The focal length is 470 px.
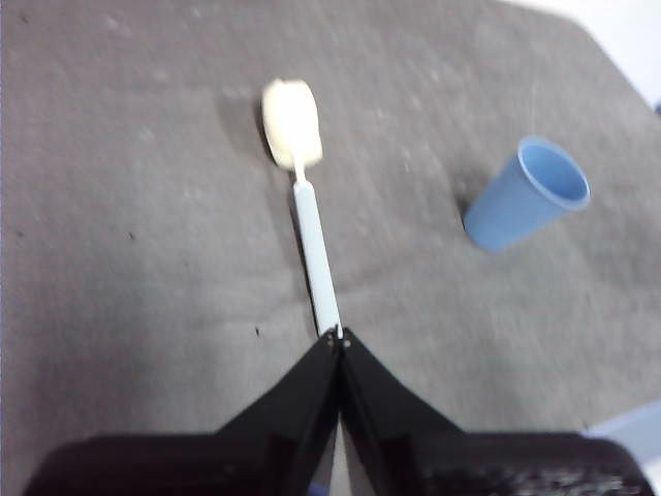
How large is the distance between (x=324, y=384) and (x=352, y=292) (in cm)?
31.8

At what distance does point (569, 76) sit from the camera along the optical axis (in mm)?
866

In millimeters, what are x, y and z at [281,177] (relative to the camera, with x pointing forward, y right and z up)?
(460, -56, 70)

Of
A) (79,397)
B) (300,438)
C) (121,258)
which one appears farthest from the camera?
(121,258)

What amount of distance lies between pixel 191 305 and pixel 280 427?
0.956 ft

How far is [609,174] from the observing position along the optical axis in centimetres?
72.2

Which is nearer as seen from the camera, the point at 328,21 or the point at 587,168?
the point at 328,21

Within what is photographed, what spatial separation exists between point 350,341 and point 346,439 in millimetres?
24

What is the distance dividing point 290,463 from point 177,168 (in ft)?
1.268

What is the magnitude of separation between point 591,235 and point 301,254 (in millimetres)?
415

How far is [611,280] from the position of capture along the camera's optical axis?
580mm

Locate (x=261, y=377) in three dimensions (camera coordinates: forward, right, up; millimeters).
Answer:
(345, -56, -95)

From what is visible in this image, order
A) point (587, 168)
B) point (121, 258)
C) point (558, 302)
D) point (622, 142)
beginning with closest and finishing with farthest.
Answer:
1. point (121, 258)
2. point (558, 302)
3. point (587, 168)
4. point (622, 142)

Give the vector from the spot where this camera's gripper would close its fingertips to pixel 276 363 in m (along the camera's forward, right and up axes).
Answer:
(0.222, -0.047, -0.060)

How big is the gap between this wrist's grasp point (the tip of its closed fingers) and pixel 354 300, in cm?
28.2

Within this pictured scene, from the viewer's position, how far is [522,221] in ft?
1.508

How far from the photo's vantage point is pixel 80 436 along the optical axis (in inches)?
11.14

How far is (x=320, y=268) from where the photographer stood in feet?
1.312

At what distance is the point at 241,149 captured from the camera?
1.507 ft

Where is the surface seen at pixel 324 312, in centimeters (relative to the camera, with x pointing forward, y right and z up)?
(38.3, -1.1, -5.2)

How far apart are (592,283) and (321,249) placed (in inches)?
13.96

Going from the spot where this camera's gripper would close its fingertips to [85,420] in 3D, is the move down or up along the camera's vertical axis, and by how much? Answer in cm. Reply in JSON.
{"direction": "down", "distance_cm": 7.8}

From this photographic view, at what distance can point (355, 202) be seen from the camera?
483 millimetres

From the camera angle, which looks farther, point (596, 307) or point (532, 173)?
point (596, 307)

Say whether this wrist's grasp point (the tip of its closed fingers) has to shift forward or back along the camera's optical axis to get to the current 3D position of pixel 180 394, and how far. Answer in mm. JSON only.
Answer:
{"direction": "forward", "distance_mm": 184}

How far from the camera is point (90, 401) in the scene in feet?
0.966

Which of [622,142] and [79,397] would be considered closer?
[79,397]
